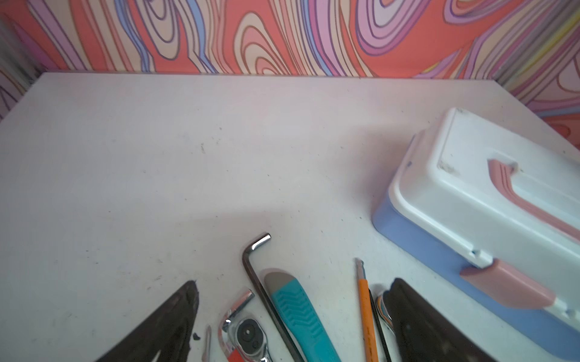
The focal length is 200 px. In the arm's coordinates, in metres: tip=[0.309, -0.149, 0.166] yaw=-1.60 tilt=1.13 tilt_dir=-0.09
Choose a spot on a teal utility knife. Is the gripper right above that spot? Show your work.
Teal utility knife: pixel (298, 313)
Spot straight below the gripper: (270, 324)
Error right in the picture ≈ 0.028 m
Error up in the picture ≈ 0.008 m
Picture right, in the arm's axes = (cos(yaw), sin(yaw)) = (cos(-1.60), sin(-1.60)) = (-0.029, -1.000)
Picture up, in the arm's axes = (-sin(yaw), cos(yaw)) = (1.000, -0.029)
Move = error right × picture right + error up × picture up = 0.028 × (-0.029, -1.000) + 0.008 × (1.000, -0.029) = (0.007, -0.028) m
New position = tip + move = (0.309, -0.149) + (0.007, -0.028) = (0.316, -0.177) m
Length of the move = √(0.007² + (-0.028)²) = 0.029 m
Lined up (within 0.02 m)? 0.029 ≥ 0.02, so no
